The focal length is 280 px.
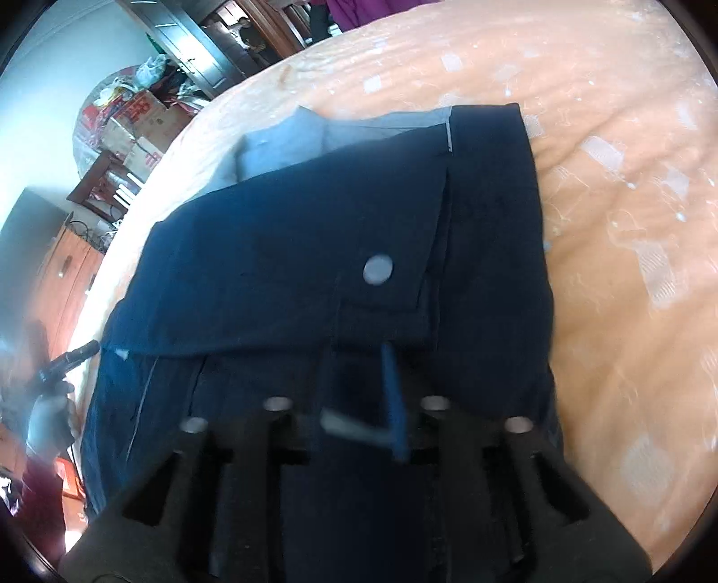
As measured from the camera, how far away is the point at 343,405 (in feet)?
0.403

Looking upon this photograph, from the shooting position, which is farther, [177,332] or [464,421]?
[177,332]

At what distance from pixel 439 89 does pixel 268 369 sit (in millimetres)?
302

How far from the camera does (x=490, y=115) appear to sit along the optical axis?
169mm

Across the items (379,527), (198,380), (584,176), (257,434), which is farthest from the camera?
(198,380)

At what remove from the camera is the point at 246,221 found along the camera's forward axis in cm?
22.0

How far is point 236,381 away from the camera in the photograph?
0.524 ft

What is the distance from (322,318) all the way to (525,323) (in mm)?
103

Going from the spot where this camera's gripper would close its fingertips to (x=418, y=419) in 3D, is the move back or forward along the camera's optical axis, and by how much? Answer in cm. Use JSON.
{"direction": "back", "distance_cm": 5.6}

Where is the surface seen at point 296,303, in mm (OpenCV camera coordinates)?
(-37, 8, 164)

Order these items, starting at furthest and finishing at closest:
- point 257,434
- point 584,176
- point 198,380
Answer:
point 198,380 → point 584,176 → point 257,434

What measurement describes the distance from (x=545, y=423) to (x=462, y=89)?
0.953 feet

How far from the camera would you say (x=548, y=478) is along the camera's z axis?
0.044 meters

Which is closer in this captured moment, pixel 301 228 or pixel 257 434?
pixel 257 434

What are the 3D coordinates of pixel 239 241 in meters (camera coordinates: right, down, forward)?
(-0.097, -0.040, 0.211)

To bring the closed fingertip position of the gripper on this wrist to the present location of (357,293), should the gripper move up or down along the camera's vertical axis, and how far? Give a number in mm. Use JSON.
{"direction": "up", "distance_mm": 35}

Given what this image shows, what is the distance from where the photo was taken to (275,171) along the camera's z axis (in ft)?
0.779

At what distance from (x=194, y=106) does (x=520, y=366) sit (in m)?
2.266

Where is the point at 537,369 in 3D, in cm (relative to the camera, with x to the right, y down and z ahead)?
(7.4, 3.3, 9.4)

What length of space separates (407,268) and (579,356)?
0.318 feet

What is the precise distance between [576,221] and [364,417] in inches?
5.92

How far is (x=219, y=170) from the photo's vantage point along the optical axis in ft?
1.015

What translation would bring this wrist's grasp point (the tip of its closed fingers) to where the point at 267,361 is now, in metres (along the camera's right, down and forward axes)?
(-0.055, 0.006, 0.028)

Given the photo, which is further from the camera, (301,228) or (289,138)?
(289,138)

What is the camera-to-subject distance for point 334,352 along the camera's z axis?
13.7 cm

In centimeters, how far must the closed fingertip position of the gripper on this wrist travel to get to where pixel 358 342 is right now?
1.2

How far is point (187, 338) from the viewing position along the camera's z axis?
19.3cm
